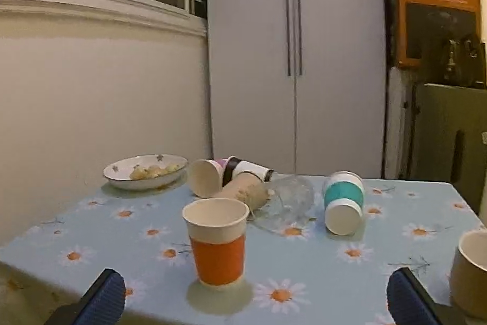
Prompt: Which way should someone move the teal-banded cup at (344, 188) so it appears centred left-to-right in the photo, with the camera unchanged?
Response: Left

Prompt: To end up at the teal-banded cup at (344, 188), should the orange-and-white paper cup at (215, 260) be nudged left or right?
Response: Right

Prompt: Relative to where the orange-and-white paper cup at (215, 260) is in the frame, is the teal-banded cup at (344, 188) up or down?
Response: Up

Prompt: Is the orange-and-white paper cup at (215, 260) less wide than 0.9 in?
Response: No

